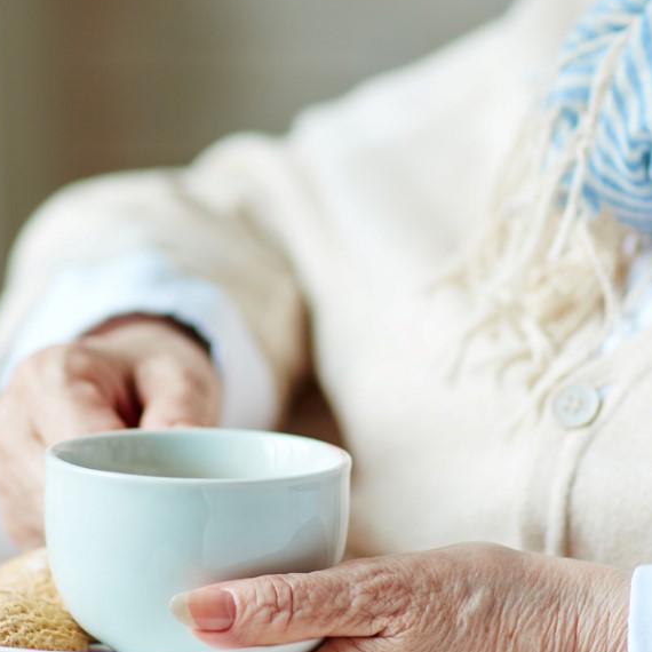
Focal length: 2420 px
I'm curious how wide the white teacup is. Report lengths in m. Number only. 0.104
